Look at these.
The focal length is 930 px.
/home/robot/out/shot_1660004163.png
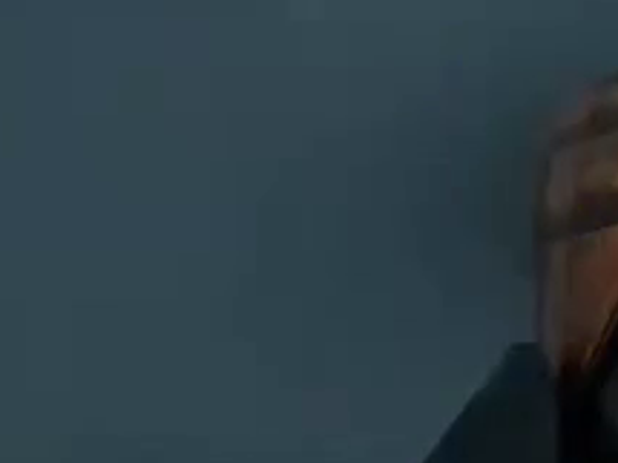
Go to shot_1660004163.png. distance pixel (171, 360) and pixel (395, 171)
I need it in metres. Looks like 0.080 m.
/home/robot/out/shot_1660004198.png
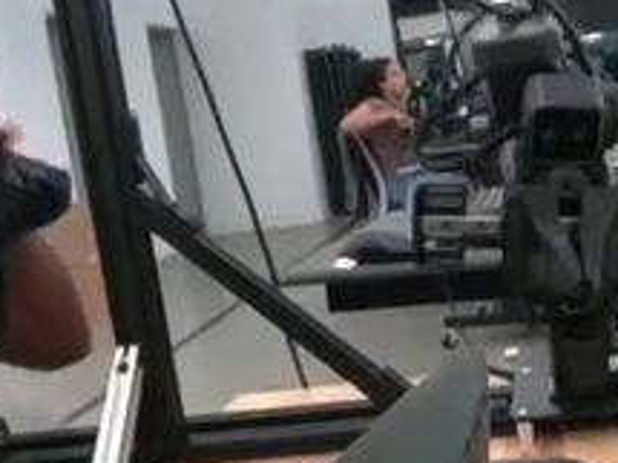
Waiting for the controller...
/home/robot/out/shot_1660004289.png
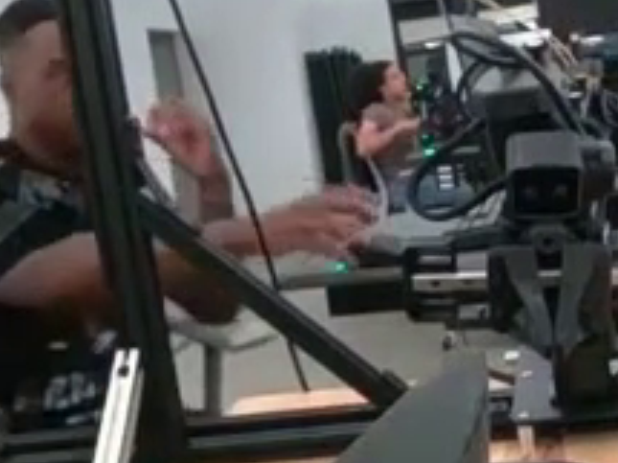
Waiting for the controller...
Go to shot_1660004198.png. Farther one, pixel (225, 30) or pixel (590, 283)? That would be pixel (225, 30).
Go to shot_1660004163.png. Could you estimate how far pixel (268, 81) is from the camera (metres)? Roughly 0.255 m from the viewpoint.
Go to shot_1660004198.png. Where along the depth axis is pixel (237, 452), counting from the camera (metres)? About 0.806 m from the camera.
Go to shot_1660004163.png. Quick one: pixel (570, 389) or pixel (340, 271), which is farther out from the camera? Pixel (340, 271), I'd say.
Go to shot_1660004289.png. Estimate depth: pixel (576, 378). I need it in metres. Pixel (576, 378) sits about 0.727 m away.
